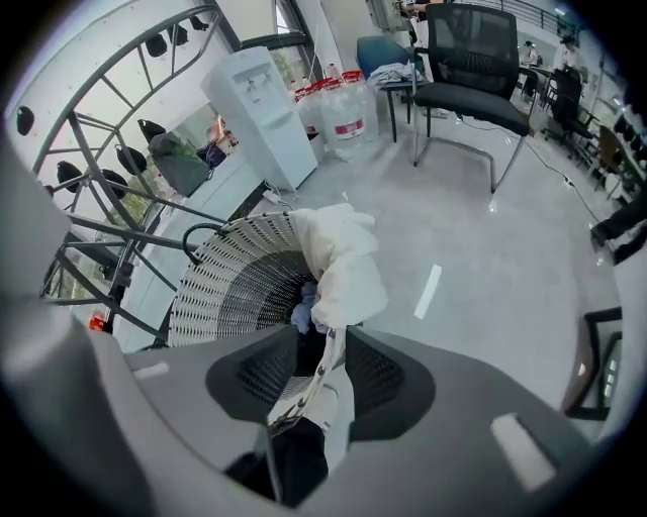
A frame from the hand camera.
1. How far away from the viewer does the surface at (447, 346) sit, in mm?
375 mm.
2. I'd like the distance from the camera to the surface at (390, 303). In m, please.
0.507 m.
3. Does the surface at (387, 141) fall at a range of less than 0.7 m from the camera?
No.
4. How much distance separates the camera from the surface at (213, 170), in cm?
74.5 cm.
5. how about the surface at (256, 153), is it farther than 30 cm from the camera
Yes.
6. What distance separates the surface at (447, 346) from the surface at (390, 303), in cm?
25.2 cm.
